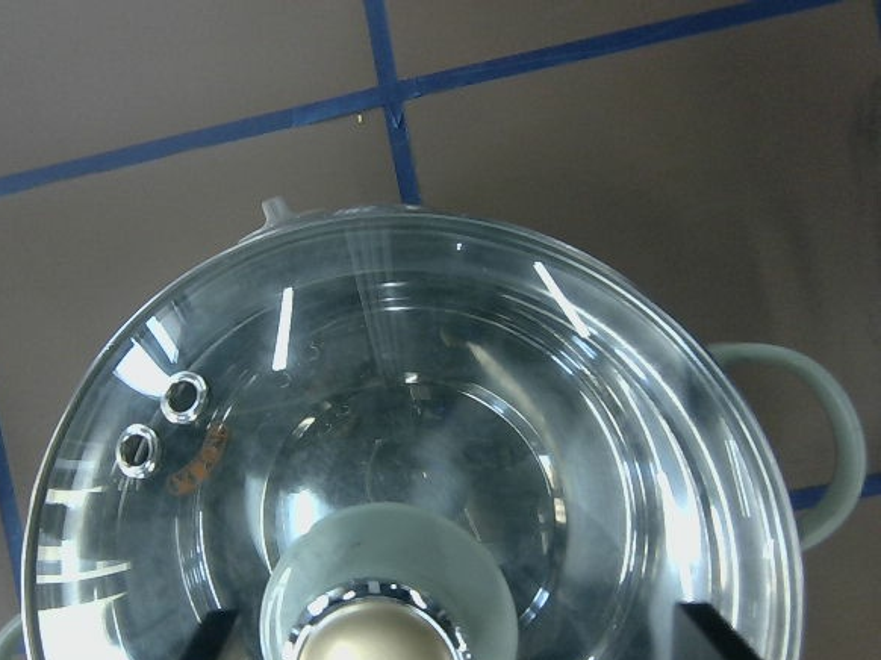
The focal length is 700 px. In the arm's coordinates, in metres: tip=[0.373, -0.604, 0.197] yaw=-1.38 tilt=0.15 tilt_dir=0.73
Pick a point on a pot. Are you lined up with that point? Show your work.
Pot: pixel (404, 435)
Spot straight below the gripper: (453, 619)
Offset right in the picture ~ -0.021 m
Offset up in the picture ~ 0.034 m
Picture right, in the arm's axes = (cos(yaw), sin(yaw)) = (cos(-1.38), sin(-1.38)) = (0.190, -0.982)
Picture up, in the arm's axes = (-sin(yaw), cos(yaw)) = (0.982, 0.190)
Move = offset right * picture right + offset up * picture up = -0.021 * (0.190, -0.982) + 0.034 * (0.982, 0.190) = (0.029, 0.027) m
New position = tip + move = (0.373, -0.604) + (0.029, 0.027) = (0.402, -0.577) m
Length of the move = sqrt(0.029**2 + 0.027**2) = 0.040 m
Lined up (within 0.02 m)? 0.040 >= 0.02, so no
